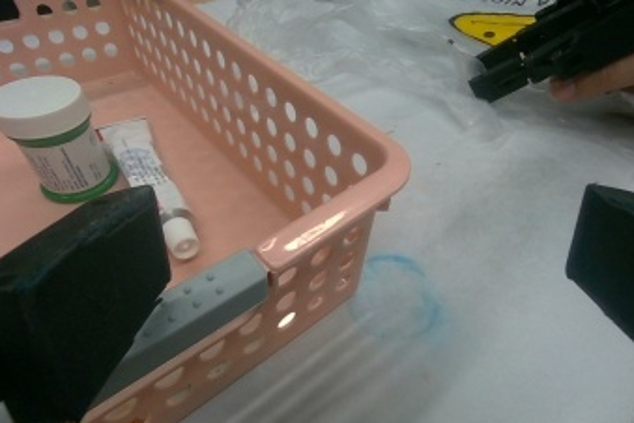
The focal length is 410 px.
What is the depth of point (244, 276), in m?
0.102
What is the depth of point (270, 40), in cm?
37.7
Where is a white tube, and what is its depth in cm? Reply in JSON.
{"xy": [126, 135], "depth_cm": 24.7}
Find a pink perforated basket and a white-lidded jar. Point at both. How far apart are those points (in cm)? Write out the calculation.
Pink perforated basket: at (285, 171), depth ≈ 20.4 cm
White-lidded jar: at (38, 107), depth ≈ 18.8 cm
Offset across the image ≈ 11.7 cm
Depth offset = 20.4 − 18.8 = 1.6 cm
Straight-line distance = √(offset across the image² + depth offset²) = √(11.7² + 1.6²) = 11.8 cm
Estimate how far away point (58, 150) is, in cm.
20.0
